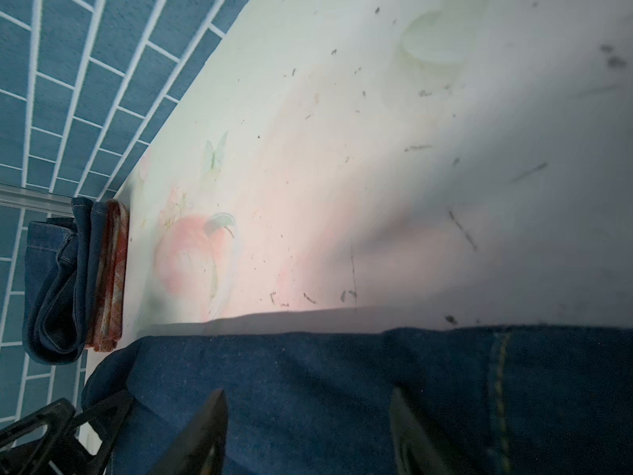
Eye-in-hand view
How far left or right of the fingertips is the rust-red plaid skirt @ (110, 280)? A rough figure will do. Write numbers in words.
Twenty-nine centimetres to the left

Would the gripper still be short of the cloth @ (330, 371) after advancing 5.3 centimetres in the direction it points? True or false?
False

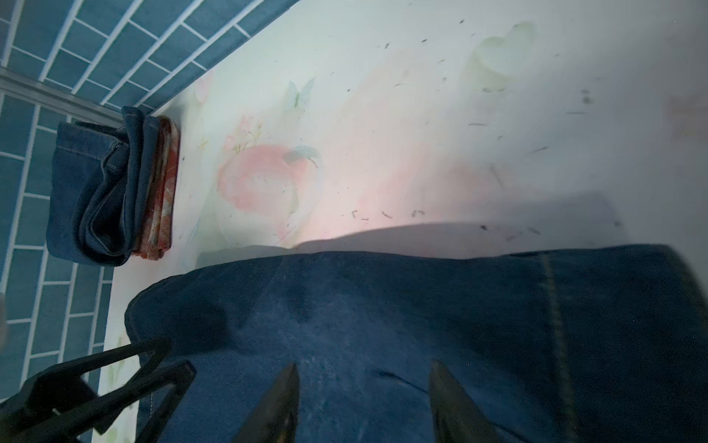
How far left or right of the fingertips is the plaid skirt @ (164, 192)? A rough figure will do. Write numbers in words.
Thirty-one centimetres to the left

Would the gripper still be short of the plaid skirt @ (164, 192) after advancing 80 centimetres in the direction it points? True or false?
False

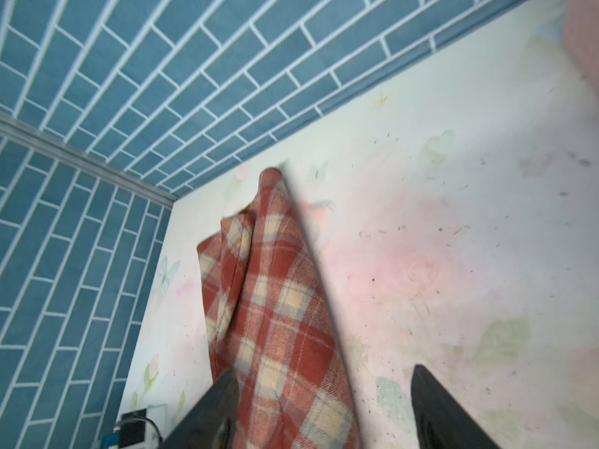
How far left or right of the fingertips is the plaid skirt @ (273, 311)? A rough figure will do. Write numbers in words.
Six centimetres to the left

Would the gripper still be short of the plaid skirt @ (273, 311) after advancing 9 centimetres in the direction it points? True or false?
True

